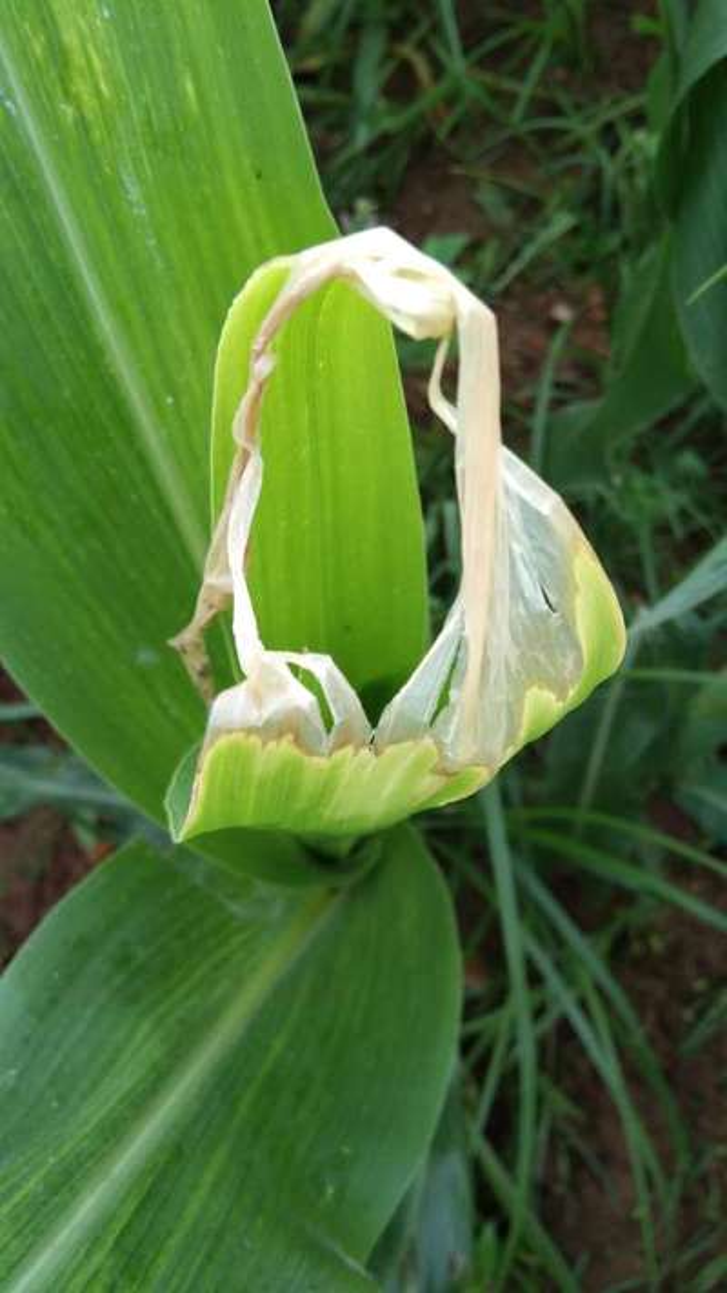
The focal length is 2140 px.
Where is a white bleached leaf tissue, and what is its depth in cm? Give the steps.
Location: (482, 639)
Endpoints: (357, 830), (455, 279)
Size in the image = √((455 − 357)² + (830 − 279)²) = 560 px
Actual size ≈ 11.0 cm
Depth = focal length × actual size / size in the image = 2140 × 11.0 / 560 = 42.0 cm
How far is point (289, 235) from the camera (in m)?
0.527
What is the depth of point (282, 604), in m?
0.530
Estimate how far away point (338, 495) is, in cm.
51.9
